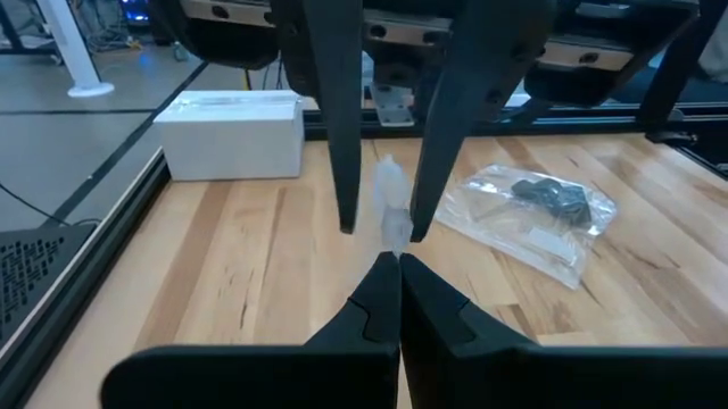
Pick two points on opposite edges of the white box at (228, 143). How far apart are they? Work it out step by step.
Physical size ≈ 11.3 cm
Endpoints: (228, 91), (229, 179)
Apparent size = sqrt((229 - 228)^2 + (179 - 91)^2) = 88 px
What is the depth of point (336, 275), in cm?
33.5
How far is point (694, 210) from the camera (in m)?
0.421
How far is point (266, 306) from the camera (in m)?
0.305
